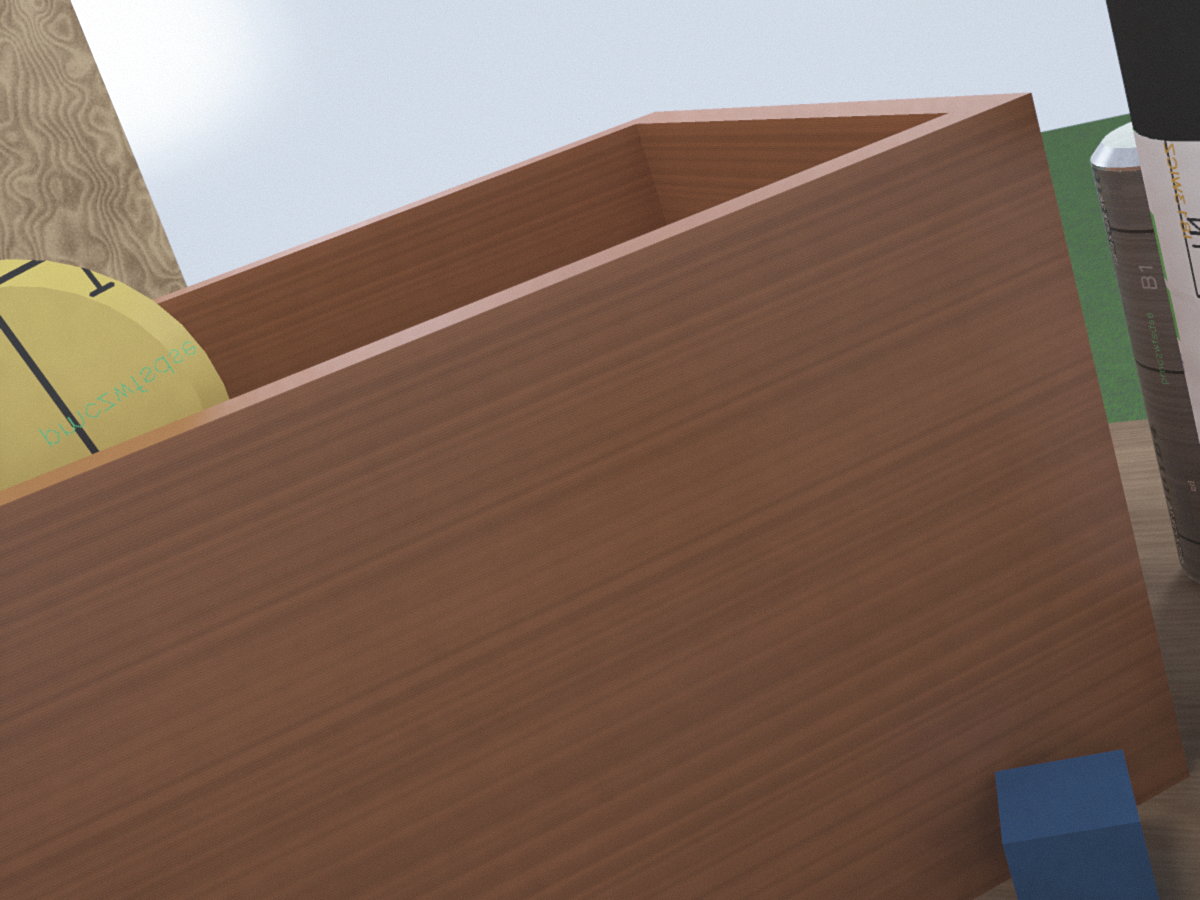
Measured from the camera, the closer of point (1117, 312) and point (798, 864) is point (798, 864).
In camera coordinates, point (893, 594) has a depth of 13.6 in.
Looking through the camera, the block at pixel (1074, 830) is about 13.1 in away.
